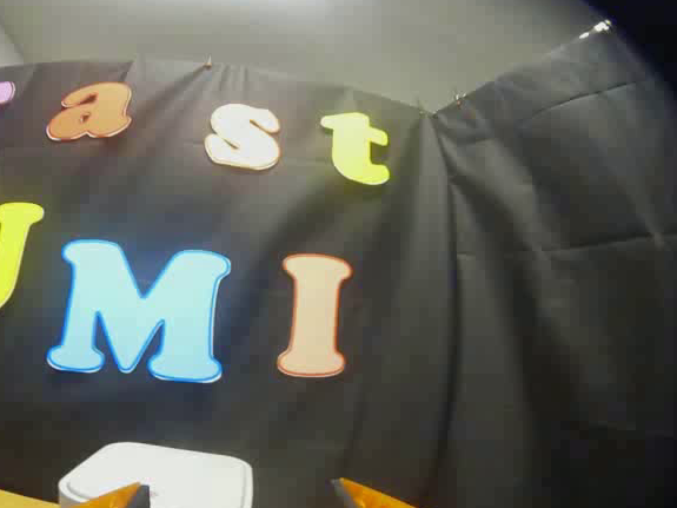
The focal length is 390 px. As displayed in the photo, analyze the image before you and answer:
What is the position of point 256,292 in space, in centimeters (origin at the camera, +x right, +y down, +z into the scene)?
(-17.4, 9.3, 77.5)

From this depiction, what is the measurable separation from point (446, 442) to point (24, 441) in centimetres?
97.0

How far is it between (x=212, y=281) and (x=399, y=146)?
71.4 cm

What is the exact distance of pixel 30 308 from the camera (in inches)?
21.99

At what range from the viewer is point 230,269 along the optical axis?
767mm

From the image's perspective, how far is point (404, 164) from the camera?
3.486ft

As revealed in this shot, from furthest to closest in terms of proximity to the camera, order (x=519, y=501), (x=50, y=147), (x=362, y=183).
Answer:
(x=362, y=183) > (x=50, y=147) > (x=519, y=501)

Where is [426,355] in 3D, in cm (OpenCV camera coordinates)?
(22.4, 26.5, 86.8)

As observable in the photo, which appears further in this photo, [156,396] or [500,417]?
[500,417]

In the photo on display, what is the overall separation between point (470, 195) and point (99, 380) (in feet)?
3.406

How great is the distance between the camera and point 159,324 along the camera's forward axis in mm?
667

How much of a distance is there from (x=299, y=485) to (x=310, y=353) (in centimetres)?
34.5

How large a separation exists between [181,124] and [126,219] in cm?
33.2

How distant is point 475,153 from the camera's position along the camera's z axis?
1.025 m

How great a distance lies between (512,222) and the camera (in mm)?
876

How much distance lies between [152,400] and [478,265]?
2.733 feet

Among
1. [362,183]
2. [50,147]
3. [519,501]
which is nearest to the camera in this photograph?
[519,501]

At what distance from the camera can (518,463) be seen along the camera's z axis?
2.112ft

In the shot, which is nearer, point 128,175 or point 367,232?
point 128,175

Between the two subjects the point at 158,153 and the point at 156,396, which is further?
the point at 158,153

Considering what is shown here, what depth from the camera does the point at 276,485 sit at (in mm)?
658

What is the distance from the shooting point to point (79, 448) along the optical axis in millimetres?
510

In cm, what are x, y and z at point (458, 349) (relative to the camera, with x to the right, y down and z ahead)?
(30.5, 24.5, 86.3)
